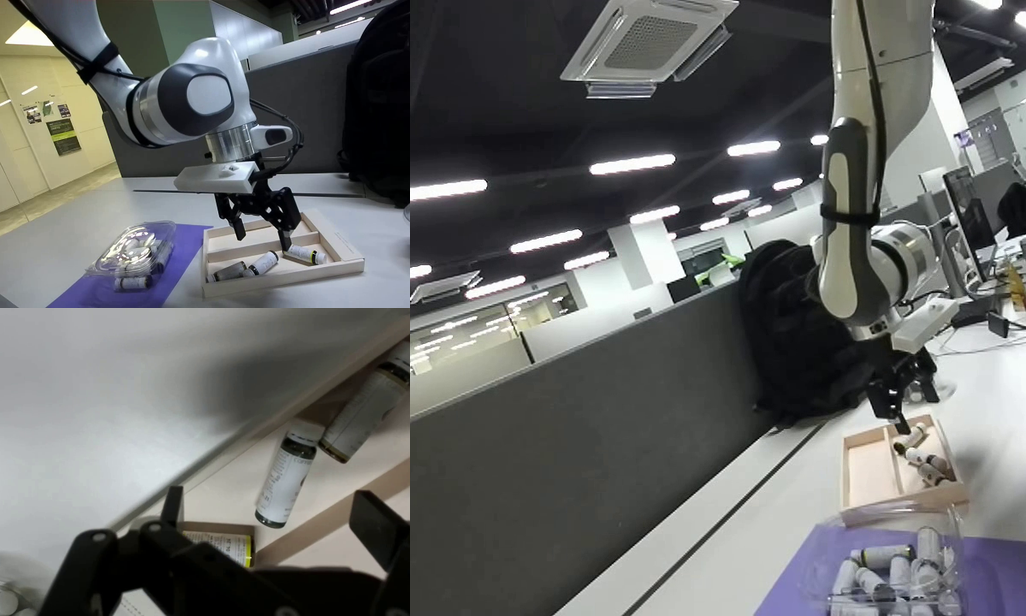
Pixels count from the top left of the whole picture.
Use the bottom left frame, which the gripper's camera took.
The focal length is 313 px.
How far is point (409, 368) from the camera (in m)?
0.183
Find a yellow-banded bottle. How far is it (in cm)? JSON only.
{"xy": [231, 547], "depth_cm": 24.0}
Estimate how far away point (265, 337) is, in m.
0.211
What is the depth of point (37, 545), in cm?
28.4
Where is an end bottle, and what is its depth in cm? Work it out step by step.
Pixel: (367, 410)
Opposite edges: (360, 389), (389, 412)
Apparent size = √((389 − 360)² + (412 − 389)²) = 37 px
Real size ≈ 2.3 cm
Depth = focal length × real size / apparent size = 313 × 2.3 / 37 = 19.5 cm
